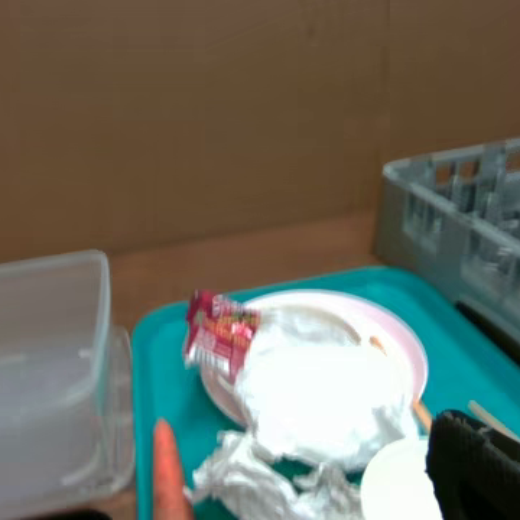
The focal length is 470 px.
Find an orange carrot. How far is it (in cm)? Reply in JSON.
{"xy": [171, 470], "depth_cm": 31.7}
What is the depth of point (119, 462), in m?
0.348
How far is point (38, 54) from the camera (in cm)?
54.0
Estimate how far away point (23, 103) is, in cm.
56.2
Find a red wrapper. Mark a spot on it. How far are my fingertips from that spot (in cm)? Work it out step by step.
Where the fingertips would meet: at (201, 427), depth ≈ 9.5 cm
Red wrapper: at (223, 322), depth ≈ 37.8 cm
Ahead = object depth − fingertip depth = 37.8 − 9.5 = 28.3 cm
Right of the fingertips ≈ 1.4 cm
Down from the fingertips ≈ 1.5 cm
Total distance = √(ahead² + right² + down²) = √(28.3² + 1.4² + 1.5²) = 28.4 cm
